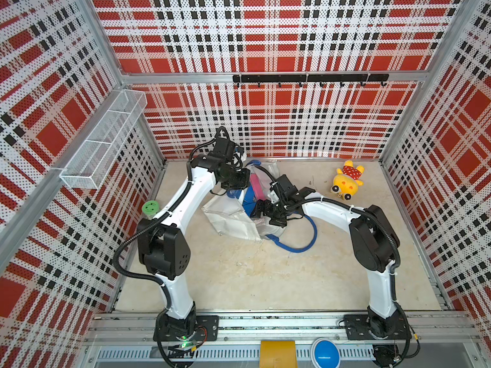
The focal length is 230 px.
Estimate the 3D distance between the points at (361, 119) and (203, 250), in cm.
91.2
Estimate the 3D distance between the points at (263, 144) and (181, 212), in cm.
79.2
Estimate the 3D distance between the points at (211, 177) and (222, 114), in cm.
56.9
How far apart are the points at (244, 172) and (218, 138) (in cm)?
14.3
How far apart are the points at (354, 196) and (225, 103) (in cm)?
70.7
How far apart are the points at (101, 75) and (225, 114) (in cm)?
47.5
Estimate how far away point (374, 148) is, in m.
1.223
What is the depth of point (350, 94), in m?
1.000
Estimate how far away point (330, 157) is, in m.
1.275
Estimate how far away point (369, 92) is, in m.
0.989
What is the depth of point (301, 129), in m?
1.154
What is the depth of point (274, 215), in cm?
82.9
